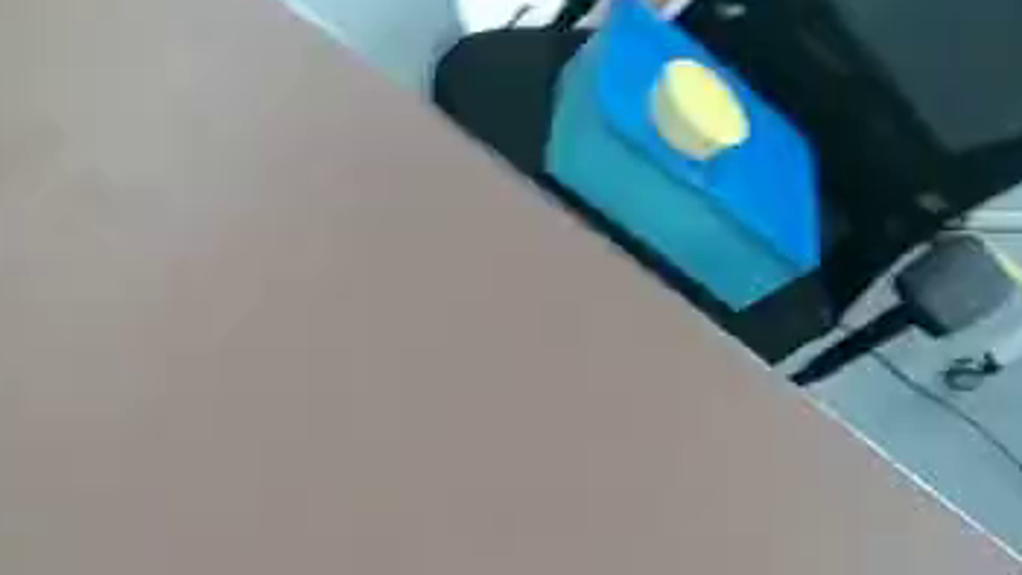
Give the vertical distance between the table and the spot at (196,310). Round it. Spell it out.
Zero inches.
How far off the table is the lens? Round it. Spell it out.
Seventeen inches.
